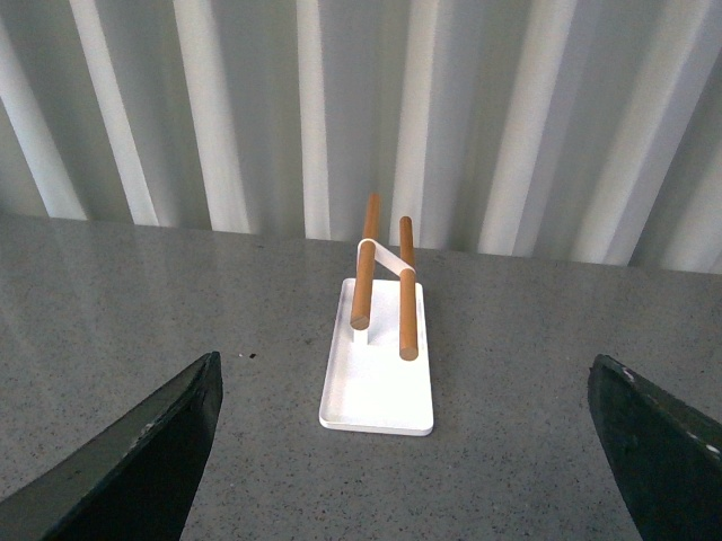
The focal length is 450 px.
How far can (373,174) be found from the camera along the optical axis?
70.7 cm

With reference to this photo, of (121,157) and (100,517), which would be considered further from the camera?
(121,157)

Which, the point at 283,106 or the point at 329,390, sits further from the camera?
the point at 283,106

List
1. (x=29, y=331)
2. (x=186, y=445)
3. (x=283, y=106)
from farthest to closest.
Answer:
1. (x=283, y=106)
2. (x=29, y=331)
3. (x=186, y=445)

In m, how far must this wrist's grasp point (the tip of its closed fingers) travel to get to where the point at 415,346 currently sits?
0.254

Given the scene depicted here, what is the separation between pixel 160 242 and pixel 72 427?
36.8cm

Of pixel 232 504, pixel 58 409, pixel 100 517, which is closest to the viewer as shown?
pixel 100 517

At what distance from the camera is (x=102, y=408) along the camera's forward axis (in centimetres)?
43.3

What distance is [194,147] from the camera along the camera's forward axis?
70.4cm

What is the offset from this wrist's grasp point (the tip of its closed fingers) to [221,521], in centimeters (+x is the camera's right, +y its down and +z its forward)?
(-11.6, 16.6, 24.1)

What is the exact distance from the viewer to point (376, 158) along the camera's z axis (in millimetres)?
692

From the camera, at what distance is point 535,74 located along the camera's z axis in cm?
56.8

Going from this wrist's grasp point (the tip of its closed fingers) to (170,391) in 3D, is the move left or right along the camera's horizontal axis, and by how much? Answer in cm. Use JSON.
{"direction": "left", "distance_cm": 4.4}

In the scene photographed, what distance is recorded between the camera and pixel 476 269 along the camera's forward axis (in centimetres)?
67.7

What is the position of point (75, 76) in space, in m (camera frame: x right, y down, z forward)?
(-0.423, -0.298, 0.660)

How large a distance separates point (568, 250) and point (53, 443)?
0.740 meters

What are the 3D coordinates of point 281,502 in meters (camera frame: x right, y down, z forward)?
(-0.064, 0.180, 0.358)

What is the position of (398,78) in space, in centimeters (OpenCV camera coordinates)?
(5.1, -27.0, 60.8)

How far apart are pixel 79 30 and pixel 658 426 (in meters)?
0.752

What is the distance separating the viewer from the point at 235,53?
0.599 metres

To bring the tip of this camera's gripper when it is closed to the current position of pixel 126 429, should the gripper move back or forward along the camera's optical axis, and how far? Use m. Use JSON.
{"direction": "back", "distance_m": 0.029}

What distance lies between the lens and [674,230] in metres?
0.699

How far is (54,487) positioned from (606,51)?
0.699m

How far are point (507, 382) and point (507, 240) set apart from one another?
297mm

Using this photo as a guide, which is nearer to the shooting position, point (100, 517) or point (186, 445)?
point (100, 517)

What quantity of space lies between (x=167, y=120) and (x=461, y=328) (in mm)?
540

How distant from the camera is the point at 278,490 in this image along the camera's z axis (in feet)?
1.200
